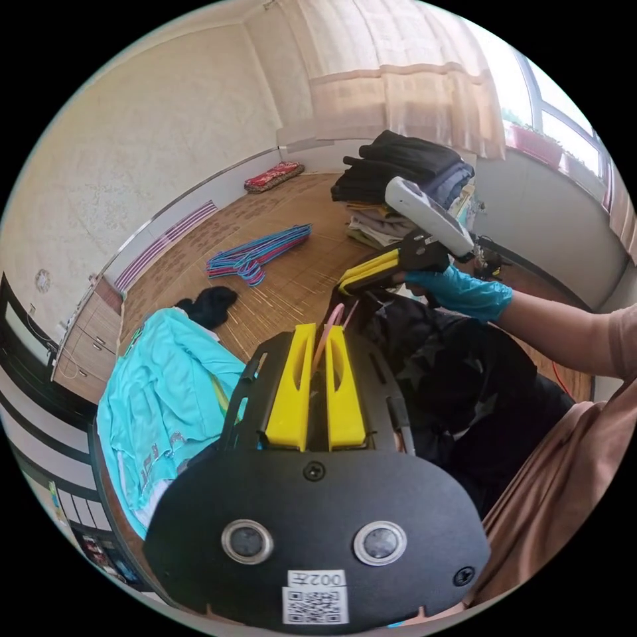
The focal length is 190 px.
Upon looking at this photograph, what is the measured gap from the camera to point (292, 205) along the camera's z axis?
1111 millimetres

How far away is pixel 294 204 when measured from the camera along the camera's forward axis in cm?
112.7

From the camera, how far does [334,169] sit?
1504mm

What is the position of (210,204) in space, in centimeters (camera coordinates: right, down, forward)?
(-122.1, -130.7, 159.4)

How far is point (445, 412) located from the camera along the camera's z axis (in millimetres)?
254

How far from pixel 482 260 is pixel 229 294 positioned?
1763mm

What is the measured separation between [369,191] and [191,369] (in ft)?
2.257

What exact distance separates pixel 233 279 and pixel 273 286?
24.1cm

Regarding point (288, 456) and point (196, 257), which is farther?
point (196, 257)

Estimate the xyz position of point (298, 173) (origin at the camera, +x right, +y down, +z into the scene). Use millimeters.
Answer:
(-258, -1684, 1695)

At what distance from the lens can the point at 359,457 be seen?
4.9cm

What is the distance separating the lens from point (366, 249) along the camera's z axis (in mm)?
640

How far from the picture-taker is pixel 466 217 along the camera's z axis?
797mm

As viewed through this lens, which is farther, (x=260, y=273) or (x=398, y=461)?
(x=260, y=273)

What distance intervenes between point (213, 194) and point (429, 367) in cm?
239.8

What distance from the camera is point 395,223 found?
1.666 ft

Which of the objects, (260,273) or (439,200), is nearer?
(439,200)

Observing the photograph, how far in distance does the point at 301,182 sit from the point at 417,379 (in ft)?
6.122

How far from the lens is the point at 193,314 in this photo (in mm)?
573

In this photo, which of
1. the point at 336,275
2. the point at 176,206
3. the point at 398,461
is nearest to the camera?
the point at 398,461

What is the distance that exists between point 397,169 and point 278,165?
2223mm

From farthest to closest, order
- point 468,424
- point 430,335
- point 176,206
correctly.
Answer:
point 176,206 > point 430,335 > point 468,424

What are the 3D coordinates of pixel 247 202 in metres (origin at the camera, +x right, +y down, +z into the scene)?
(-0.734, -1.205, 1.542)
